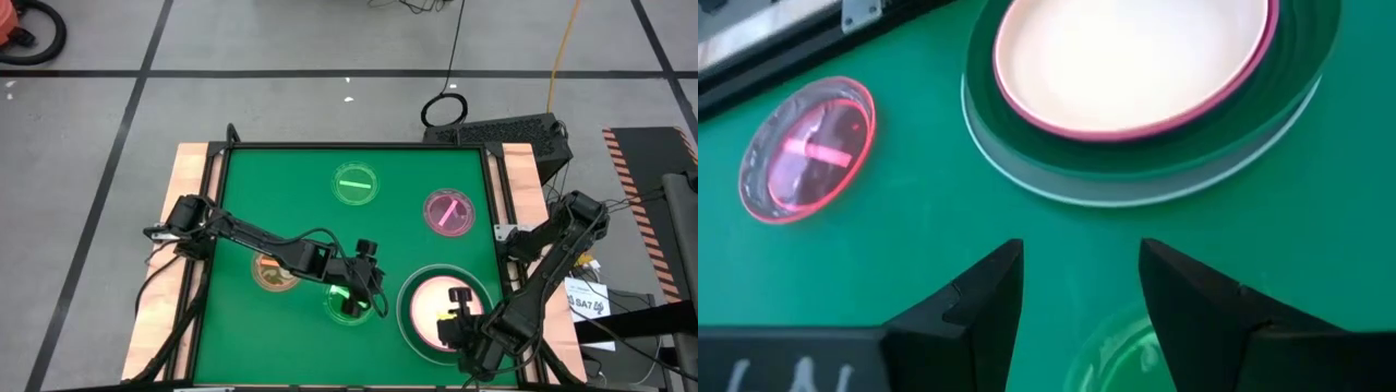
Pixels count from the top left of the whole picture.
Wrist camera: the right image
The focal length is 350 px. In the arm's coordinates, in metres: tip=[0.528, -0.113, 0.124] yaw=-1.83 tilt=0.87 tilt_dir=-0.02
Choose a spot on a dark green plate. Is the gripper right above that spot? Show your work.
Dark green plate: pixel (1295, 68)
Going straight down, the gripper lands at: (1120, 319)
Offset right in the picture ≈ 0.114 m
Offset up in the picture ≈ 0.123 m
Picture right, in the arm's axes = (cos(yaw), sin(yaw)) = (cos(-1.83), sin(-1.83)) = (-0.256, -0.967)
Picture up, in the arm's axes = (-sin(yaw), cos(yaw)) = (0.967, -0.256)
Move = offset right × picture right + offset up × picture up = 0.114 × (-0.256, -0.967) + 0.123 × (0.967, -0.256) = (0.090, -0.142) m
Goal = tip + move = (0.528, -0.113) + (0.090, -0.142) = (0.618, -0.255) m
Distance to move = √(0.090² + (-0.142)²) = 0.168 m
Lined up (within 0.02 m)? 0.168 ≥ 0.02, so no
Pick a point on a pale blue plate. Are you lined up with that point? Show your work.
Pale blue plate: pixel (1014, 164)
Going straight down, the gripper lands at: (1120, 319)
Offset right in the picture ≈ -0.060 m
Offset up in the picture ≈ 0.102 m
Picture right, in the arm's axes = (cos(yaw), sin(yaw)) = (cos(-1.83), sin(-1.83)) = (-0.256, -0.967)
Picture up, in the arm's axes = (-sin(yaw), cos(yaw)) = (0.967, -0.256)
Move = offset right × picture right + offset up × picture up = -0.060 × (-0.256, -0.967) + 0.102 × (0.967, -0.256) = (0.114, 0.032) m
Goal = tip + move = (0.528, -0.113) + (0.114, 0.032) = (0.642, -0.081) m
Distance to move = √(0.114² + 0.032²) = 0.118 m
Lined up (within 0.02 m)? 0.118 ≥ 0.02, so no
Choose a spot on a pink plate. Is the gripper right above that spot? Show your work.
Pink plate: pixel (1024, 104)
Going straight down, the gripper lands at: (1120, 319)
Offset right in the picture ≈ -0.046 m
Offset up in the picture ≈ 0.134 m
Picture right, in the arm's axes = (cos(yaw), sin(yaw)) = (cos(-1.83), sin(-1.83)) = (-0.256, -0.967)
Picture up, in the arm's axes = (-sin(yaw), cos(yaw)) = (0.967, -0.256)
Move = offset right × picture right + offset up × picture up = -0.046 × (-0.256, -0.967) + 0.134 × (0.967, -0.256) = (0.141, 0.010) m
Goal = tip + move = (0.528, -0.113) + (0.141, 0.010) = (0.669, -0.103) m
Distance to move = √(0.141² + 0.010²) = 0.141 m
Lined up (within 0.02 m)? 0.141 ≥ 0.02, so no
